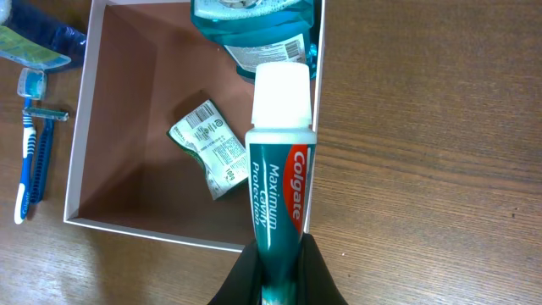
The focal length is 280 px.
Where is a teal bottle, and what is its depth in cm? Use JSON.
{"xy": [260, 28], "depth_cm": 16.9}
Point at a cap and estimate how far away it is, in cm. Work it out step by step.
Pixel: (281, 107)
Endpoints: (281, 62), (281, 126)
Size in the image = 126 - 62 = 64 px
Real size: about 1.8 cm
Distance = focal length * real size / size in the image = 280 * 1.8 / 64 = 7.9 cm
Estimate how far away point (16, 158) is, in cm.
34.6
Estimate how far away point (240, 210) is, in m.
0.282
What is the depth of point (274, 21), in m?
0.165
